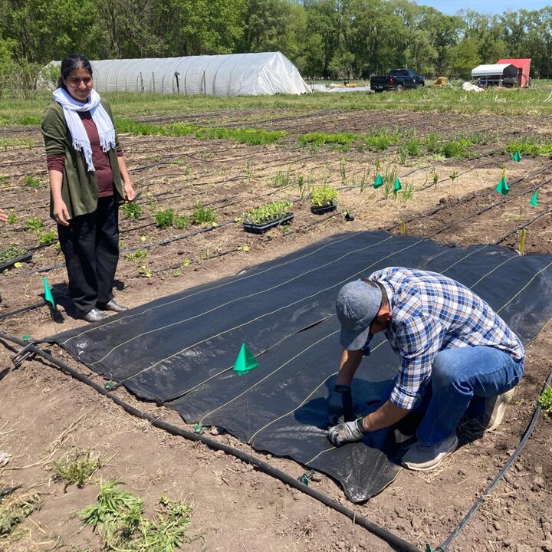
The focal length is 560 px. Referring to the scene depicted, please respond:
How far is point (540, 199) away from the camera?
24.8ft

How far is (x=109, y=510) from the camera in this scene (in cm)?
250

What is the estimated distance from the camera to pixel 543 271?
4684 mm

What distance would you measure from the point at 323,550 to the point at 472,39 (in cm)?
6666

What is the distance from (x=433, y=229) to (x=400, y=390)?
14.1 ft

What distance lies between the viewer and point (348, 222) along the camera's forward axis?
22.7ft

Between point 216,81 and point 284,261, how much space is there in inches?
1108

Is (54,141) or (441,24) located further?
(441,24)

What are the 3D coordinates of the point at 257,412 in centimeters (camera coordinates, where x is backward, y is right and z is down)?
(-304, -10, 75)

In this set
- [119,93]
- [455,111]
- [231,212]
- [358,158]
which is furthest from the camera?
[119,93]

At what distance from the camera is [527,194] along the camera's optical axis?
7.78 m

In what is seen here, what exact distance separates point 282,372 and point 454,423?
112 cm

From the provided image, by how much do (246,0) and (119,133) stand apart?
44.2 metres

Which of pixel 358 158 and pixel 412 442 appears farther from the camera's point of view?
pixel 358 158

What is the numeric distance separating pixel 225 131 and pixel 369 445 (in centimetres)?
1202

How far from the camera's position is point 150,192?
8.26 m

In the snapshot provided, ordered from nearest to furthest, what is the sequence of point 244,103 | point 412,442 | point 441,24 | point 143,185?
1. point 412,442
2. point 143,185
3. point 244,103
4. point 441,24

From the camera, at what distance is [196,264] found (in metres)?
5.65

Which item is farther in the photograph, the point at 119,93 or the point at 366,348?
the point at 119,93

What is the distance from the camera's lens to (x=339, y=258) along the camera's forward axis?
17.1 ft

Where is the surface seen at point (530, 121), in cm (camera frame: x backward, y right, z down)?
(-1688, 774, -469)

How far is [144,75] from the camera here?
33.0 meters

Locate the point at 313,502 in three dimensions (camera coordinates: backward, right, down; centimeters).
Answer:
(-251, 17, 102)
